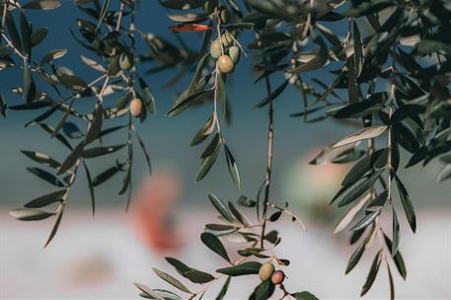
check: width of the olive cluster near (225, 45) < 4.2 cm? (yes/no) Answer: Yes
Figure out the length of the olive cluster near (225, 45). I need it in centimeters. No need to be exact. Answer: About 7 cm
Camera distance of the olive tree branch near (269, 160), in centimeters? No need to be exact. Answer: About 126 cm
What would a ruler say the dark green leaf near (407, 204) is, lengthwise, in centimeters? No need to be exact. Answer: About 6 cm
